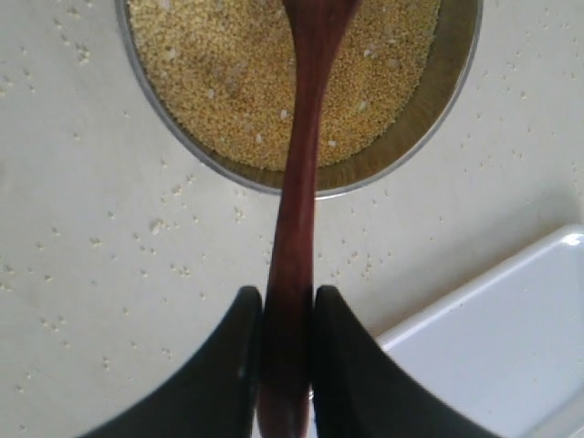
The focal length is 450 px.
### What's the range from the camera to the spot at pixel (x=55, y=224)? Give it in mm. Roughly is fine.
203

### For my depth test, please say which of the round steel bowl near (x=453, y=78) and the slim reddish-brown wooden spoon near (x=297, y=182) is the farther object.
round steel bowl

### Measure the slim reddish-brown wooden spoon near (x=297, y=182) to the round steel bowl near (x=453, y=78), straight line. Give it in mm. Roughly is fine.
110

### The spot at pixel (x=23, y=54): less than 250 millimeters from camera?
yes

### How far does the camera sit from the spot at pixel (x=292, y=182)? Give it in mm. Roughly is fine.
111

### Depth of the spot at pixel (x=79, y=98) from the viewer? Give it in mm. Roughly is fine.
194

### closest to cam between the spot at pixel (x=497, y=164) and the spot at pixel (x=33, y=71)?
spot at pixel (x=33, y=71)

